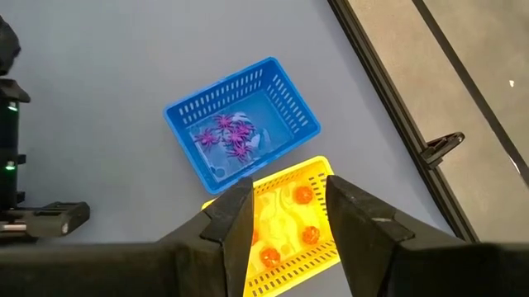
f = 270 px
[request] Spatially speaking, is the gripper on the right-hand side of the blue tray at 240,132? Yes or no?
[reply] Yes
[request] The yellow tray at 285,227 won't move. To reach it, does the blue tray at 240,132 go up or down in the image?
[reply] Down
